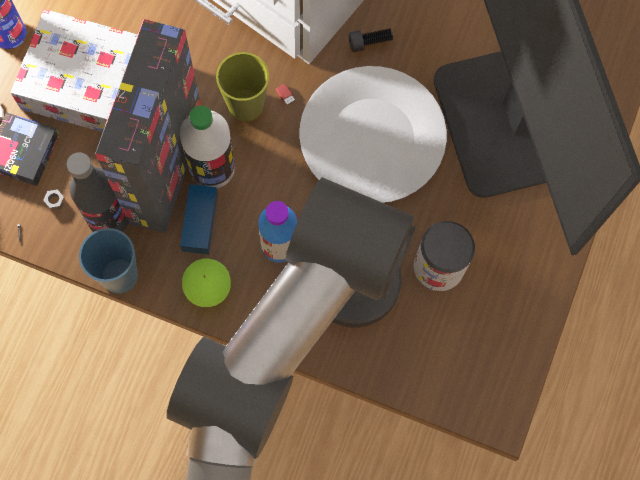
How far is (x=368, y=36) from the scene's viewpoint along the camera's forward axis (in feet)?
5.58

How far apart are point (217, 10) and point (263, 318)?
24.57 inches

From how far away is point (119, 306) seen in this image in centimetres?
226.9

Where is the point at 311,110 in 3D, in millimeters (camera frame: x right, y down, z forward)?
(-13, -194, 1671)

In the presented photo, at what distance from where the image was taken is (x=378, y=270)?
1.17 metres

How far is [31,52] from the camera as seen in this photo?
1.64 meters

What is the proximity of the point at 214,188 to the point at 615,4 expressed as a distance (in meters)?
0.70

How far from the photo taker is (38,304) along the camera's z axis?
2.27m

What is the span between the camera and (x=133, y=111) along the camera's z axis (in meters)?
1.38

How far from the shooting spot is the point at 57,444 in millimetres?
2187

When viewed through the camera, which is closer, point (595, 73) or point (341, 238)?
point (341, 238)

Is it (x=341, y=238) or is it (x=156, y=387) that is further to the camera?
(x=156, y=387)

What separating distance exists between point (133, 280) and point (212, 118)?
268 mm

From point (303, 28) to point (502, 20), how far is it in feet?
0.93

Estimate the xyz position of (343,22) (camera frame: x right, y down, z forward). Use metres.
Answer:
(0.036, -0.337, 1.726)

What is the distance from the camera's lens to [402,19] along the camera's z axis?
1.74 meters

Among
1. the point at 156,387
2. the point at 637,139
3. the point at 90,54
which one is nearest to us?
the point at 90,54
